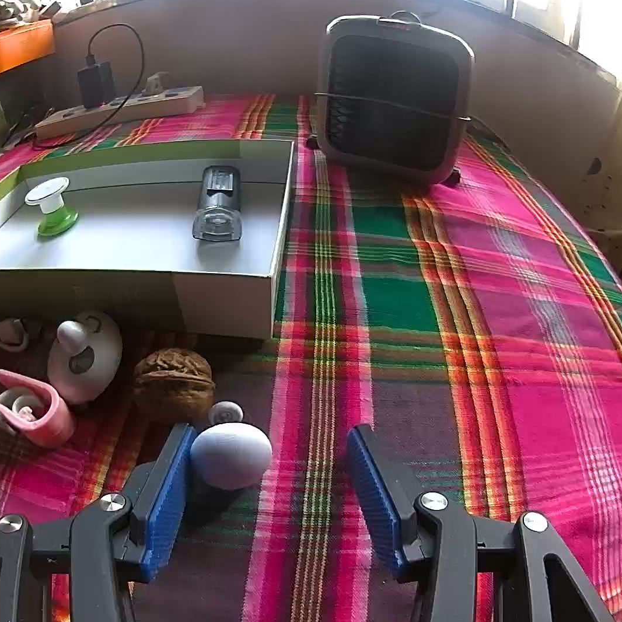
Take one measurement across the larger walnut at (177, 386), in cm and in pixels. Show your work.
True span ≈ 2.9 cm
Endpoints: (133, 385), (215, 387)
Span in the image = √((215 − 133)² + (387 − 385)²) = 82 px
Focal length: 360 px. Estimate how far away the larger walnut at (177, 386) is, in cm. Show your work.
Depth = focal length × true span ÷ span in the image = 360 × 2.9 ÷ 82 = 12.7 cm
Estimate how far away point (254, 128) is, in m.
0.334
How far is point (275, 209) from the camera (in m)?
0.216
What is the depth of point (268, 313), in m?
0.138
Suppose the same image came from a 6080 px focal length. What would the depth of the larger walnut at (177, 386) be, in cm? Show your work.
Depth = focal length × true span ÷ span in the image = 6080 × 2.9 ÷ 82 = 215.0 cm
